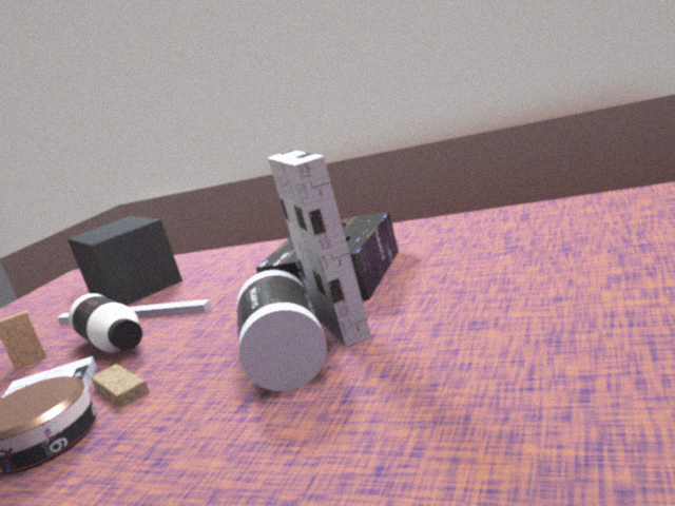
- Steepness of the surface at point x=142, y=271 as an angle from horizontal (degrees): 90
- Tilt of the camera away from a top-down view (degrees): 73
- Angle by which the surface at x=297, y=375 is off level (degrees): 90
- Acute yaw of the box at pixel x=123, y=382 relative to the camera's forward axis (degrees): 36
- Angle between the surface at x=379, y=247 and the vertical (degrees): 0
